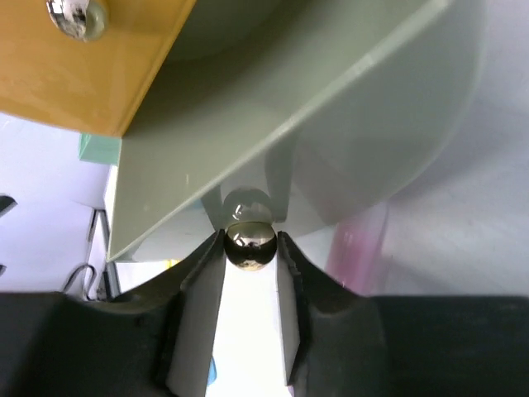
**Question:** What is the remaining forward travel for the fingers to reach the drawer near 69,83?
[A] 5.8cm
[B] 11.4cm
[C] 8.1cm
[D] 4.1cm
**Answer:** [C] 8.1cm

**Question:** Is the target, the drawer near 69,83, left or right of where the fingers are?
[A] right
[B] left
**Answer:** [B] left

